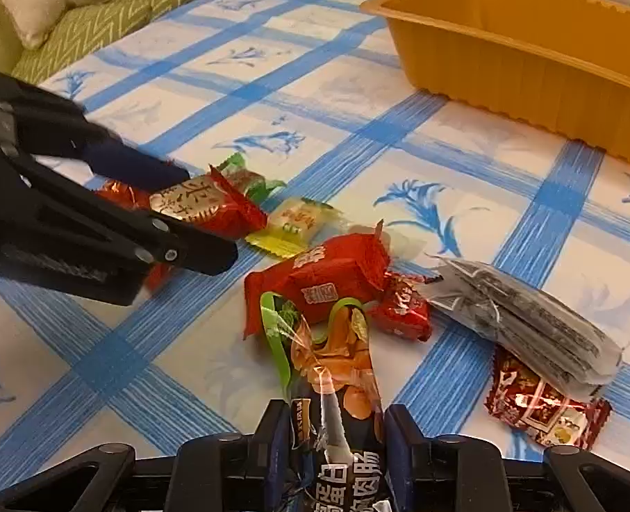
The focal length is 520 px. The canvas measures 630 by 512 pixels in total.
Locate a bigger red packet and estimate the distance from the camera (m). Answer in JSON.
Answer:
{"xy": [325, 276], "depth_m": 0.193}

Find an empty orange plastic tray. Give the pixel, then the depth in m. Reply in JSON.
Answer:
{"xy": [567, 89], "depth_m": 0.278}

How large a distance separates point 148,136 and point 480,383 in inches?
10.58

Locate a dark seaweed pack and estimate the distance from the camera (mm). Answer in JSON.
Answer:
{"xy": [525, 317], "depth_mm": 174}

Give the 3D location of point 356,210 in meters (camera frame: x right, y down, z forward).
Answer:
(0.022, -0.024, 0.270)

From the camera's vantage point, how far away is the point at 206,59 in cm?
43.7

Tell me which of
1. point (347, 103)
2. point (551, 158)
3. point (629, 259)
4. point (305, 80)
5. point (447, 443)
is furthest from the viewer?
point (305, 80)

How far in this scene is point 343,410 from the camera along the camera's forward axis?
13.0 cm

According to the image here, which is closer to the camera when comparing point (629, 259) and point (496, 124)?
point (629, 259)

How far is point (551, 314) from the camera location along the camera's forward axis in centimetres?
17.3

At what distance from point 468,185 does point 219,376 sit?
6.83 inches

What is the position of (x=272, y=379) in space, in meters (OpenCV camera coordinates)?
(-0.017, 0.047, 0.196)

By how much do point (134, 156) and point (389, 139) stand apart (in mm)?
164

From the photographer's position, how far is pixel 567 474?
7.4 cm

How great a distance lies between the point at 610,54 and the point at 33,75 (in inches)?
39.02

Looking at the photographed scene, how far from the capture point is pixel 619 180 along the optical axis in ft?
0.933

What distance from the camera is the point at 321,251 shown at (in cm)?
20.5

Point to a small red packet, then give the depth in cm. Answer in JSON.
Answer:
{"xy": [546, 408], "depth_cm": 16.3}

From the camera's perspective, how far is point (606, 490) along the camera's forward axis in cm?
7.0

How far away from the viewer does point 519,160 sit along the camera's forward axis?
0.988ft

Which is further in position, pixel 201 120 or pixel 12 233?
pixel 201 120
